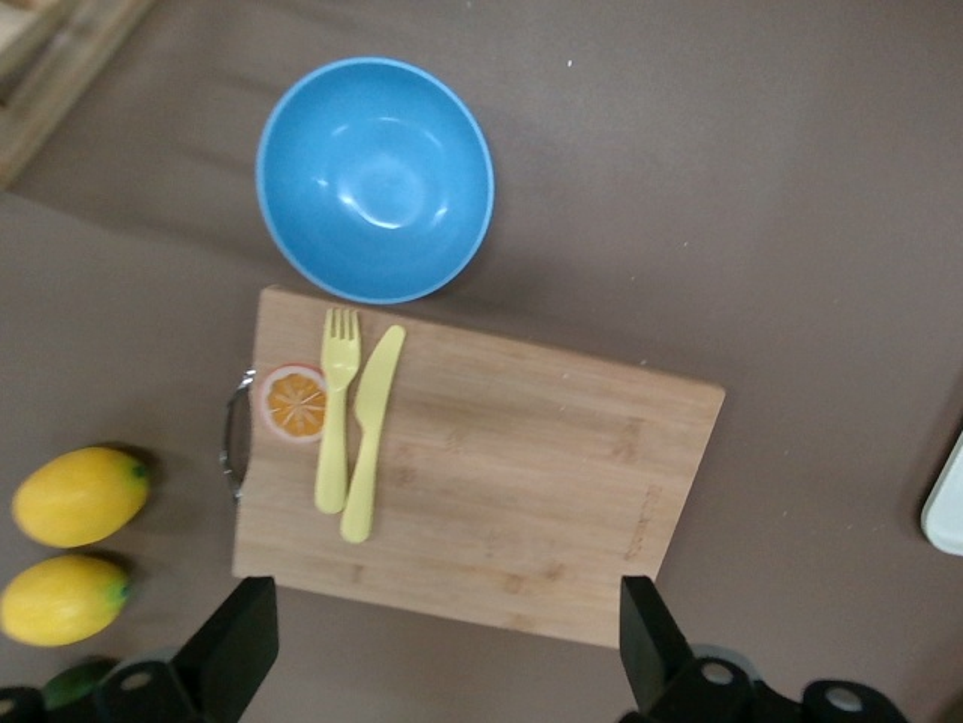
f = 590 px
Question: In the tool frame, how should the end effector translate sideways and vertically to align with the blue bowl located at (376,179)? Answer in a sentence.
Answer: The sideways and vertical offset from the gripper's axis to the blue bowl located at (376,179) is 2.3 inches left and 6.4 inches up.

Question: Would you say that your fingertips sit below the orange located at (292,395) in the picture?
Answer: Yes.

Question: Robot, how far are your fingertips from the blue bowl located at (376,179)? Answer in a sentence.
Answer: The gap from the gripper tips to the blue bowl is around 10.9 inches.

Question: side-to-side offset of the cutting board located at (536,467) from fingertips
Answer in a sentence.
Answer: The TCP must translate sideways to align with the cutting board located at (536,467), by 1.8 inches right.

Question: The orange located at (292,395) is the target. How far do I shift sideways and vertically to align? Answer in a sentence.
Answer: Pointing the fingers straight at the orange located at (292,395) calls for a shift of 5.0 inches left and 0.8 inches up.

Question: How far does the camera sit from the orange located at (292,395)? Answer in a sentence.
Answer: The orange located at (292,395) appears at a camera distance of 16.1 inches.

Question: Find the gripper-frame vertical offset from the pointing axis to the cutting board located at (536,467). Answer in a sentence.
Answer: For the arm to point straight at the cutting board located at (536,467), its up/down shift in gripper coordinates is 1.3 inches down.

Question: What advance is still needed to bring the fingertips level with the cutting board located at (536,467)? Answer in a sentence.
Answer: In the pointing direction, the distance still to close between the jaws and the cutting board located at (536,467) is 10.4 inches.

